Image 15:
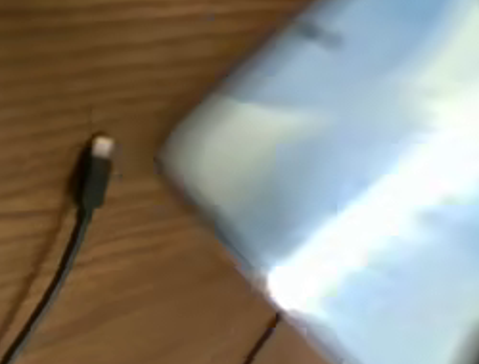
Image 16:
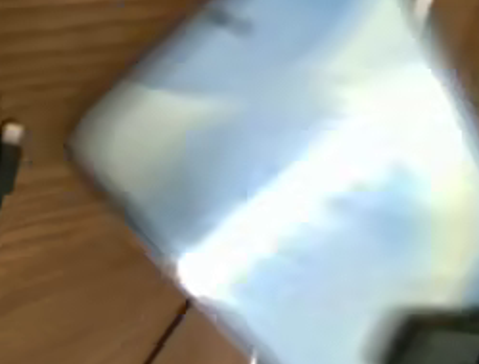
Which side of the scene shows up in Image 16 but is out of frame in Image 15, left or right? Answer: right
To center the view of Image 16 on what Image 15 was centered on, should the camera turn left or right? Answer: left
